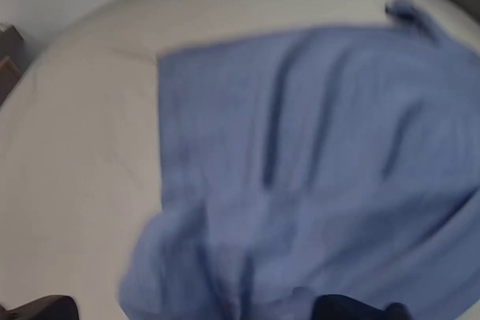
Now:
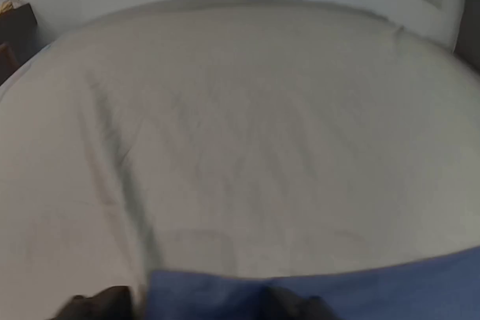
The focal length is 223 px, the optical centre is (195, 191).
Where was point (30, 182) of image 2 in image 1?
[99, 74]
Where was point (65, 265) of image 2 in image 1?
[132, 76]
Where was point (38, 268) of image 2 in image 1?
[118, 84]
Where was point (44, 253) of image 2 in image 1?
[120, 80]
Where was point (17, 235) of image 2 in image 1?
[100, 86]
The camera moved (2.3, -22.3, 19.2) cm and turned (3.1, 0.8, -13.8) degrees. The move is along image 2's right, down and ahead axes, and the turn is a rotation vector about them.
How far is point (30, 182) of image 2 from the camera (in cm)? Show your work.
Same point in image 1: (99, 74)
Lens distortion: too large to triangulate
Depth by eye ≈ 16.7 cm
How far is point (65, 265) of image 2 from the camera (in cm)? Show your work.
Same point in image 1: (132, 76)
Lens distortion: too large to triangulate
Depth by eye ≈ 12.0 cm
